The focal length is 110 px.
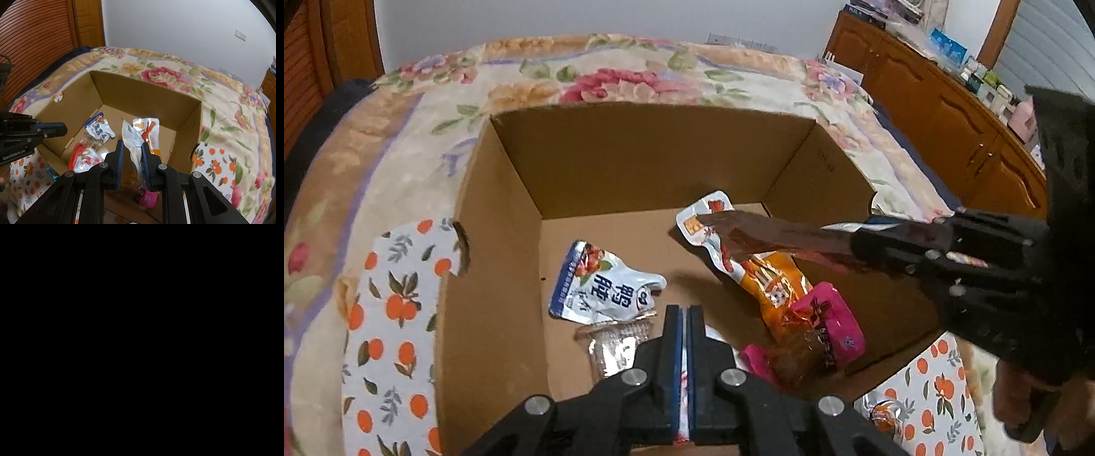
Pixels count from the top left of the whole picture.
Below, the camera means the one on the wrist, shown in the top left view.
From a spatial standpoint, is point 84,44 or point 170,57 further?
point 84,44

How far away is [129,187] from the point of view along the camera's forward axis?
0.629ft

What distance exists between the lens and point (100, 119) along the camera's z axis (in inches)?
12.01

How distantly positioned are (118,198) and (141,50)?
88.0 cm

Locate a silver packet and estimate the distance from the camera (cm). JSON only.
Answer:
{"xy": [133, 138], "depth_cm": 12.7}

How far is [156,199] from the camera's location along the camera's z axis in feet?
0.518

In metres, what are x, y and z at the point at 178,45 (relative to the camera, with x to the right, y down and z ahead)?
(0.545, -0.871, 1.247)

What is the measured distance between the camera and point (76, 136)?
287 millimetres

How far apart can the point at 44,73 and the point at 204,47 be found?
64.46 inches

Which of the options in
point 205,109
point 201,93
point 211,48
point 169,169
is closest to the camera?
point 169,169

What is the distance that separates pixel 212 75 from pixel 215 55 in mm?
881

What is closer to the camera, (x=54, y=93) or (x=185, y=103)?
(x=185, y=103)

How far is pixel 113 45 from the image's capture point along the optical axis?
1628mm

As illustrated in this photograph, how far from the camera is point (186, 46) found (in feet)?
3.960

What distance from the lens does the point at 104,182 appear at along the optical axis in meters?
0.064

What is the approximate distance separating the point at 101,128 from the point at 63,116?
0.107m

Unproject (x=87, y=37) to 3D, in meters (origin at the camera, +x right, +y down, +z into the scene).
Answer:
(-0.712, -1.079, 1.258)

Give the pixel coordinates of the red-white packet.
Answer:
(84,158)

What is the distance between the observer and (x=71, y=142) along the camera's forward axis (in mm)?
273
